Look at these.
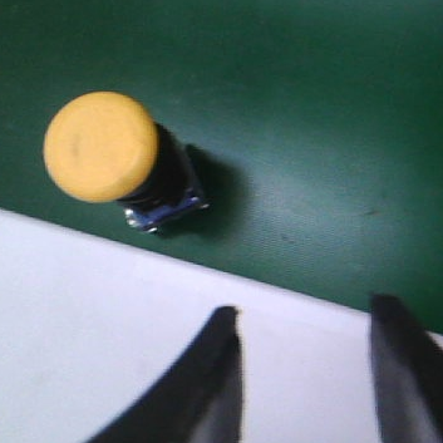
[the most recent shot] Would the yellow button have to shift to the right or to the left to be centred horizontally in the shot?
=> right
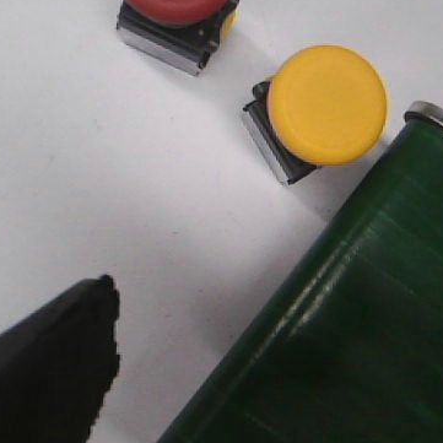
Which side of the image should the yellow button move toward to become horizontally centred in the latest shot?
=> left
